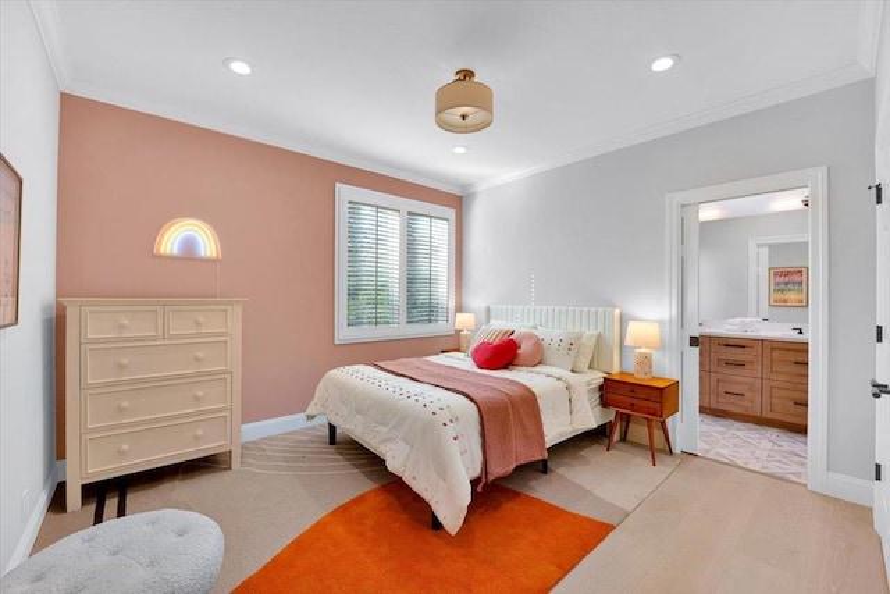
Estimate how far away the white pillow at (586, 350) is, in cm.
364.5
